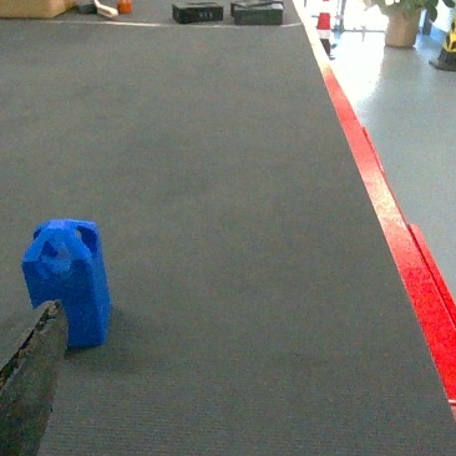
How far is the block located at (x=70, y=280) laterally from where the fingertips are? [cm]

Probably 11.2 cm to the left.

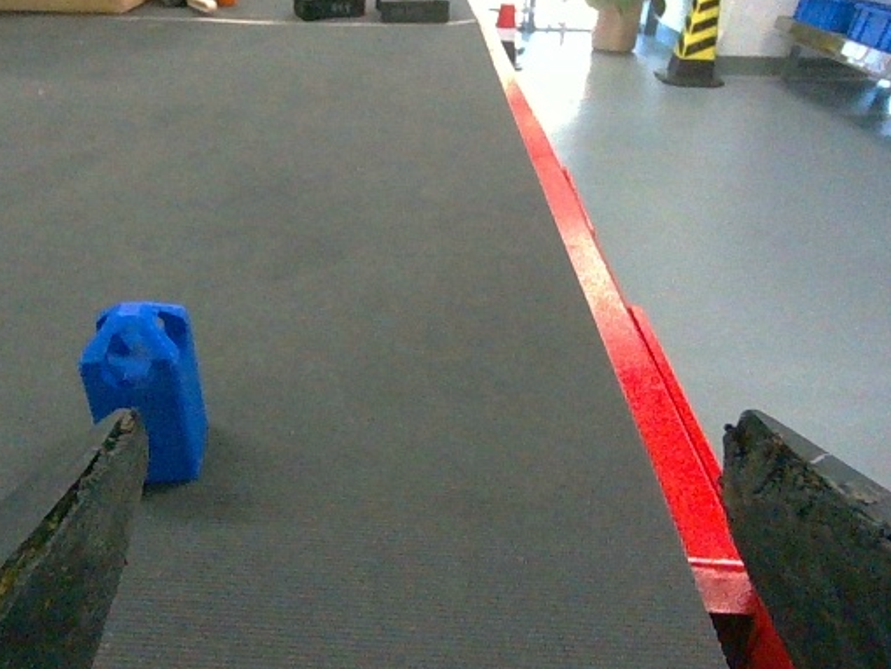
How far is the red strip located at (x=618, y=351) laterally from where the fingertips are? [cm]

Probably 15.8 cm to the right.

